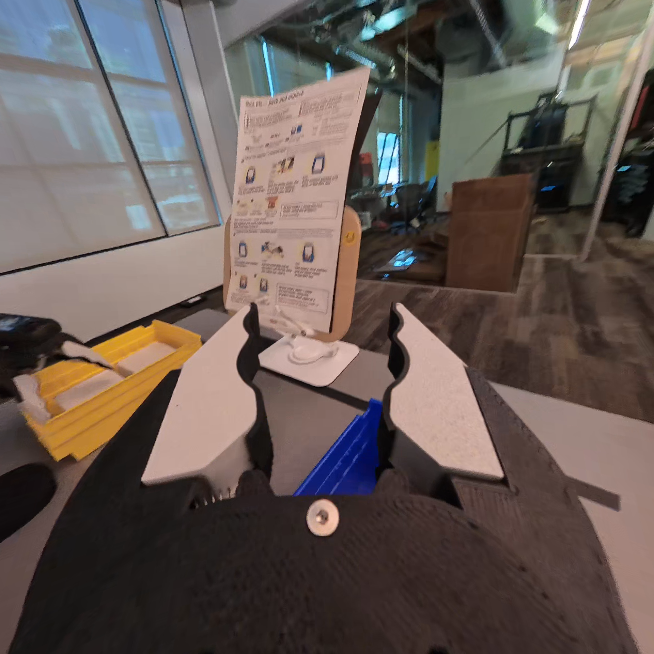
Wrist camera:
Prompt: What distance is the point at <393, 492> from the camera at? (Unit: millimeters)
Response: 57 mm.

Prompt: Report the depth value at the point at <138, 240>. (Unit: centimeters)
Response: 279.9 cm.

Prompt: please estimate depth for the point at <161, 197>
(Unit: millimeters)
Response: 2912 mm.

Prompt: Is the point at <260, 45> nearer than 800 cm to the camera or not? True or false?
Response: True.

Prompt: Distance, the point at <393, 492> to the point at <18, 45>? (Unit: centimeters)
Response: 360.7 cm.

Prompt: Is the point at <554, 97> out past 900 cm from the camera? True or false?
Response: False.

